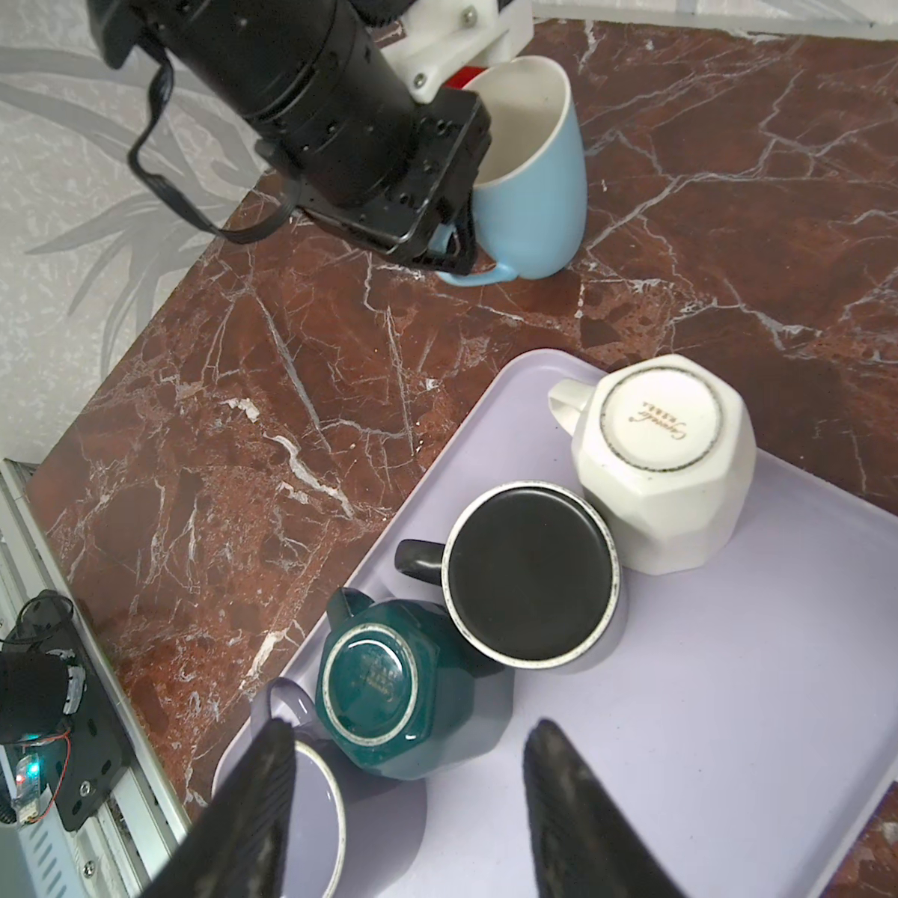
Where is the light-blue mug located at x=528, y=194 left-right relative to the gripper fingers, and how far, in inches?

2.8in right.

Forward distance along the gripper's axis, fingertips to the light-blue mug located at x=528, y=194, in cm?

Approximately 24.2cm.

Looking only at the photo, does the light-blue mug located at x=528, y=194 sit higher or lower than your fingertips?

Higher.

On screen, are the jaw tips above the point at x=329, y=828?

Yes.

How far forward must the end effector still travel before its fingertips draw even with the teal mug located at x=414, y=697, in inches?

Approximately 3.4in.

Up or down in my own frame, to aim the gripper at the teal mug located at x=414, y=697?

Down.

